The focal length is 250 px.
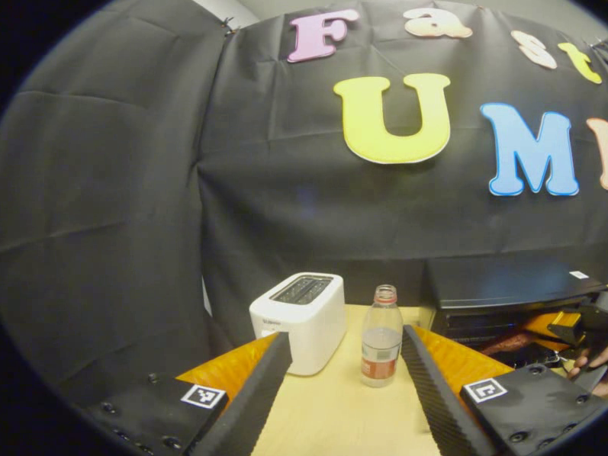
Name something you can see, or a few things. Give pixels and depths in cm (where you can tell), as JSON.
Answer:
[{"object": "bottle", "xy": [381, 338], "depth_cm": 32.2}, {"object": "black oven", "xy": [505, 292], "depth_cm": 27.5}, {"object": "wooden table", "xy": [337, 433]}, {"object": "white toaster", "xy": [299, 320], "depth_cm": 36.6}]

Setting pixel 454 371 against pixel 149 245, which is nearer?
pixel 454 371

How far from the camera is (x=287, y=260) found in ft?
2.538

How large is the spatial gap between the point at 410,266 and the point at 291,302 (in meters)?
0.396

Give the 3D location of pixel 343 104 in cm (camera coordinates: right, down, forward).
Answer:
(10.8, -42.6, 64.9)

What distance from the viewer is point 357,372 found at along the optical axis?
0.400 meters

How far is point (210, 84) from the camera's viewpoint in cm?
77.8

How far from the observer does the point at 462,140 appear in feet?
1.766

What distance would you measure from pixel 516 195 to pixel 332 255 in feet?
1.946

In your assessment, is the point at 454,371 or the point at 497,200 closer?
the point at 454,371

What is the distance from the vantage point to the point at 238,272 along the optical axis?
0.822 metres

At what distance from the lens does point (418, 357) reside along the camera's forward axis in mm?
99

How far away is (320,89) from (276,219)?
1.660 feet

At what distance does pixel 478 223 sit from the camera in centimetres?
55.3

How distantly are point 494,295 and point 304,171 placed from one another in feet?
1.965

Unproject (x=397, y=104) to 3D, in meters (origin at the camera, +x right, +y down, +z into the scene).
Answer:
(0.265, -0.418, 0.599)

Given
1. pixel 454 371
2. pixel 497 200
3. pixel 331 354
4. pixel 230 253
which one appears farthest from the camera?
pixel 230 253

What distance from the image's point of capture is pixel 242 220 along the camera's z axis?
792mm
